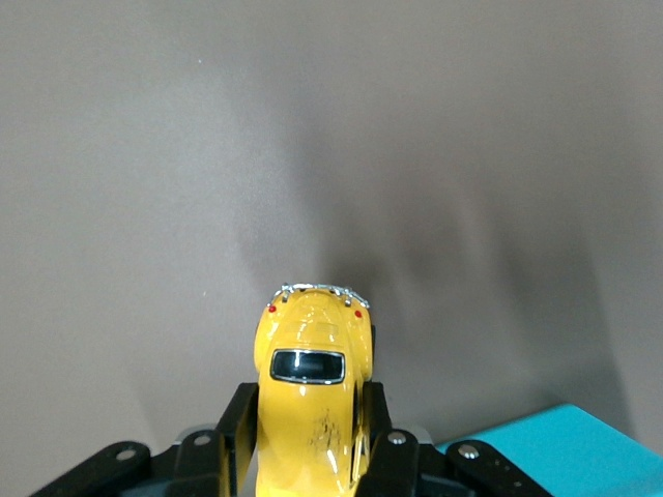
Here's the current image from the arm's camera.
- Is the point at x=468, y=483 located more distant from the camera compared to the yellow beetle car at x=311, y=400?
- No
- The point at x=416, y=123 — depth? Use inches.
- Around 10.3 in
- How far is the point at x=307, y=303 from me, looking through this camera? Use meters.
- Around 0.153 m
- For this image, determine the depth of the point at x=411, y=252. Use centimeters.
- Around 26.9 cm
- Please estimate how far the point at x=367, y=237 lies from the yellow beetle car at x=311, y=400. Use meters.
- Around 0.147 m
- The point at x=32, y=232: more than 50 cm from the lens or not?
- No
